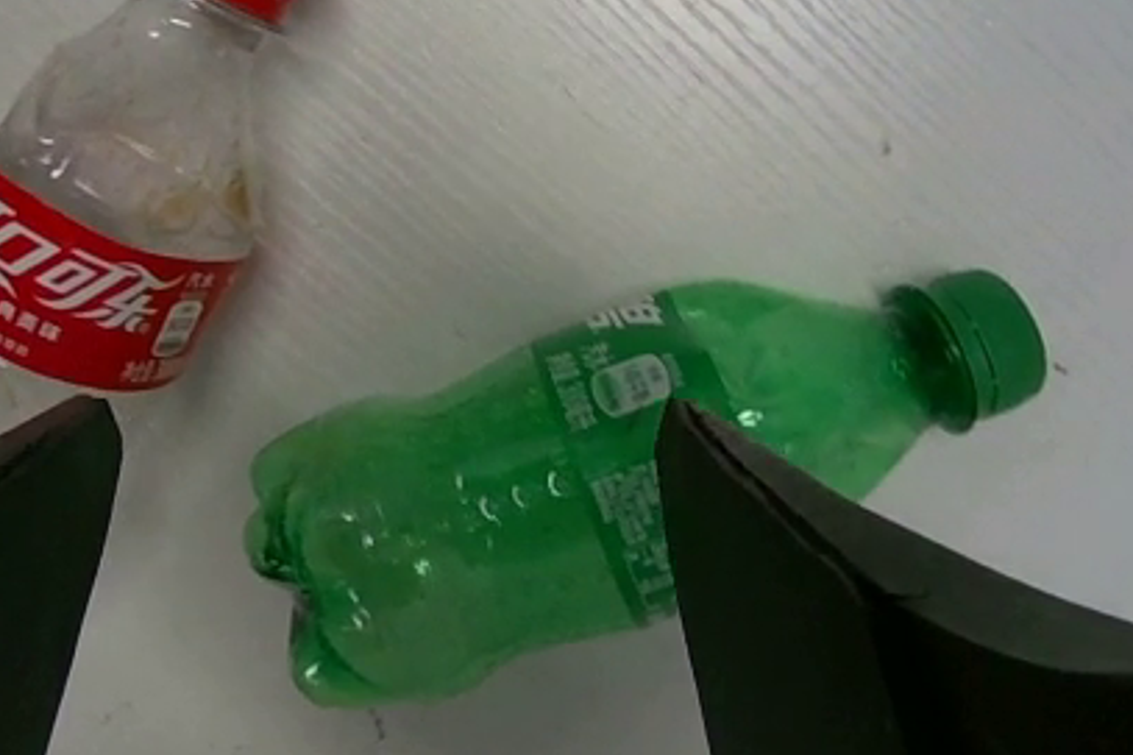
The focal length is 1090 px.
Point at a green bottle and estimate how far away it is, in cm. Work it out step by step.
Pixel: (460, 530)
Opposite edges: (296, 587), (1032, 321)
Size in pixels = √((1032 − 296)² + (587 − 321)²) = 783 px
Physical size ≈ 15.4 cm
Distance = focal length × physical size ÷ size in pixels = 1090 × 15.4 ÷ 783 = 21.4 cm
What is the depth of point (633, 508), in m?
0.196
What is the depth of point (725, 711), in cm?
11.7
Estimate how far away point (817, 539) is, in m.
0.095
